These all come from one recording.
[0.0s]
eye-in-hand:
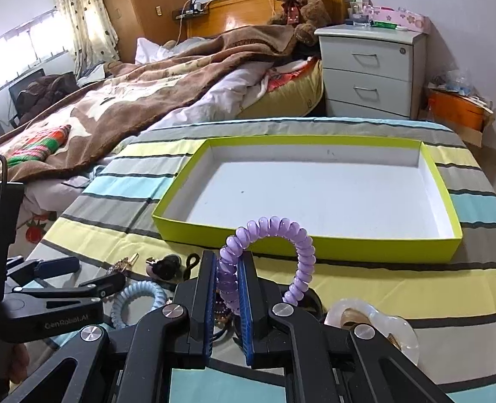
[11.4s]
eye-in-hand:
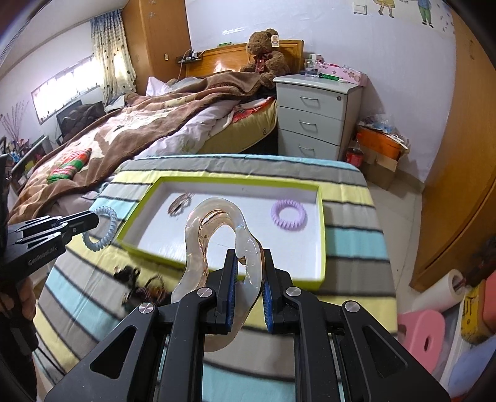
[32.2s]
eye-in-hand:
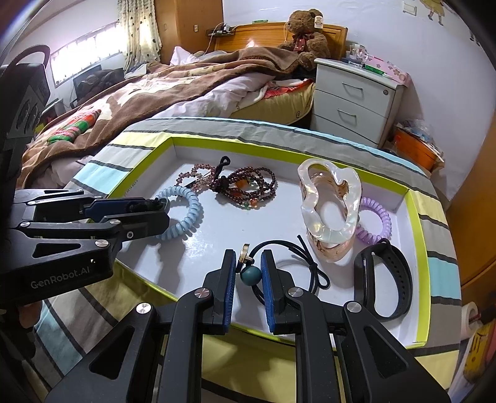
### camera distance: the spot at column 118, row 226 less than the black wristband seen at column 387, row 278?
Yes

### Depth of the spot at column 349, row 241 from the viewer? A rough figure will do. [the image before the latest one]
The spot at column 349, row 241 sits about 0.23 m away.

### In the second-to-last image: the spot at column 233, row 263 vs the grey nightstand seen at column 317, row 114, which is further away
The grey nightstand seen at column 317, row 114 is further.

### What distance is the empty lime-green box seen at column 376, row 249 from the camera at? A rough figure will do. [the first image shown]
It's roughly 0.18 m from the lens.

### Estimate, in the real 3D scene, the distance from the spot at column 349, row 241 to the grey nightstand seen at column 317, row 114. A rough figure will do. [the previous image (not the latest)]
Roughly 0.81 m.

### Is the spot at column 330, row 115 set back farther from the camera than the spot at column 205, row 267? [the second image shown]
Yes

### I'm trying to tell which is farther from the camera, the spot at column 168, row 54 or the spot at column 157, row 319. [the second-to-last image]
The spot at column 168, row 54 is more distant.

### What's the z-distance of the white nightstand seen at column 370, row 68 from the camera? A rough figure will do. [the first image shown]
Somewhere near 0.83 m.

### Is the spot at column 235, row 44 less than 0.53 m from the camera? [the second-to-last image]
No

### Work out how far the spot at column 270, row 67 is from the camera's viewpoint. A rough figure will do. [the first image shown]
0.98 m, roughly.

